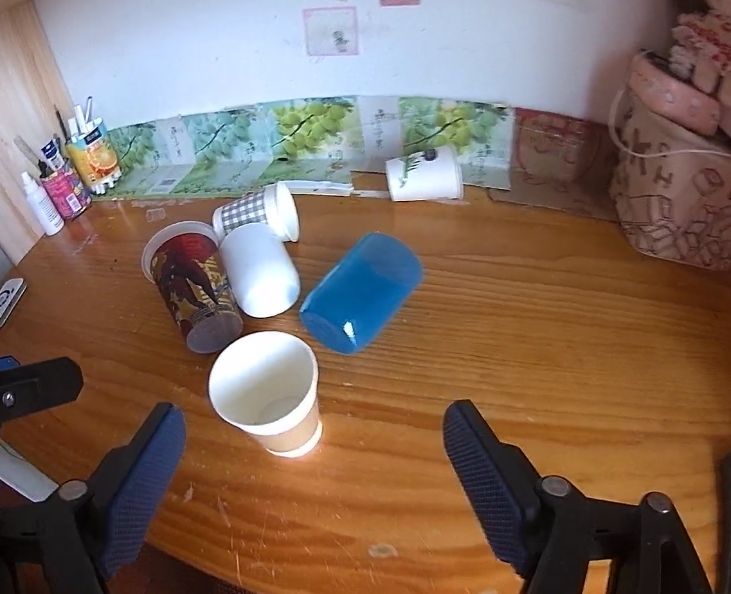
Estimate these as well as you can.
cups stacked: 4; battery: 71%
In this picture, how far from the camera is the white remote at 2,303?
About 41.7 cm.

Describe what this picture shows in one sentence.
A gripper with two dark fingers is held over a wooden table with several cups on it, most of them lying on their sides, in front of a white wall.

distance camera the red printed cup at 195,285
It's about 33.1 cm away.

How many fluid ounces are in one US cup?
8 fluid ounces

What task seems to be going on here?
Picking up or tidying cups

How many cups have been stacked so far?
4 cups

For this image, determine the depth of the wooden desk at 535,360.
Its depth is about 32.8 cm.

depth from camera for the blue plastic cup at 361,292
Approximately 32.8 cm.

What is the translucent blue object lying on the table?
It is a blue plastic cup.

